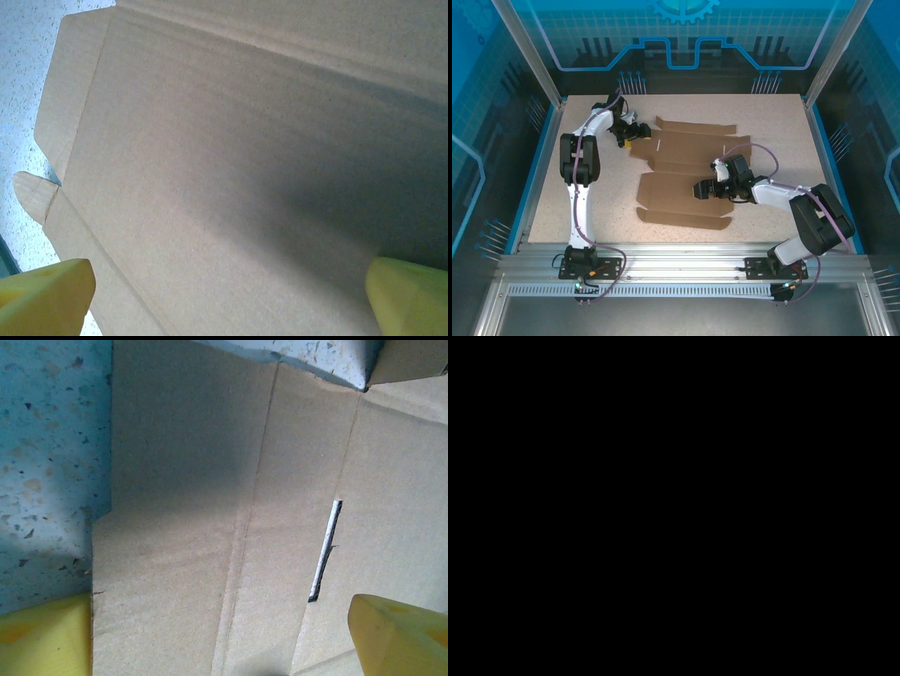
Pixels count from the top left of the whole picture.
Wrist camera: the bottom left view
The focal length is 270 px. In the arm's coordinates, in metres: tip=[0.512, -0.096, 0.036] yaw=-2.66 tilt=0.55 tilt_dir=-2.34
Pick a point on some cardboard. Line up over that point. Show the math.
Cardboard: at (210, 515)
Where the gripper would land: (201, 578)
Offset right in the image ≈ 0.005 m
Offset up in the image ≈ 0.027 m
Image right, in the arm's axes = (cos(yaw), sin(yaw)) = (cos(-2.66), sin(-2.66)) = (-0.886, -0.463)
Image up, in the arm's axes = (-sin(yaw), cos(yaw)) = (0.463, -0.886)
Move = offset right × image right + offset up × image up = 0.005 × (-0.886, -0.463) + 0.027 × (0.463, -0.886) = (0.008, -0.026) m
Goal = tip + move = (0.512, -0.096) + (0.008, -0.026) = (0.520, -0.122) m
Distance to move = √(0.008² + (-0.026)²) = 0.027 m
Already lined up (within 0.02 m)? 0.027 ≥ 0.02, so no
